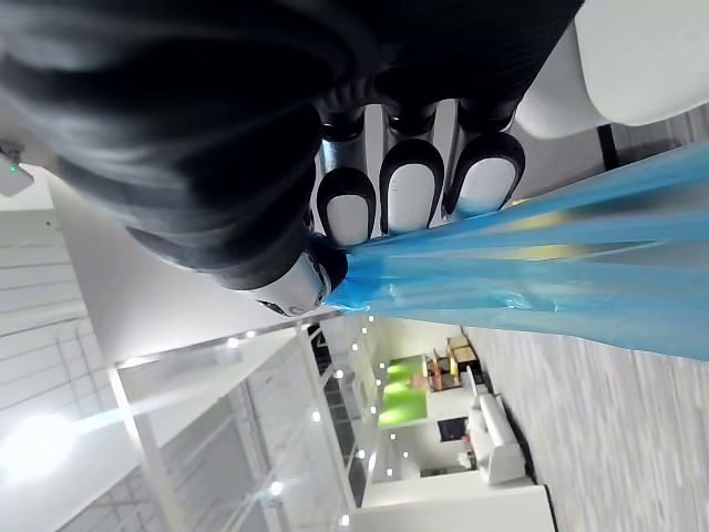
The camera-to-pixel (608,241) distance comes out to 4 inches.
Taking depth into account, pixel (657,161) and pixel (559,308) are 2 inches apart.
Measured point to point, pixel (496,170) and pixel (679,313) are 2 inches apart.
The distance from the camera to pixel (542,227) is 4 inches.
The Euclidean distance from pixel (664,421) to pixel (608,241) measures 68 inches.
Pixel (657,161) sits 4 inches from the camera.
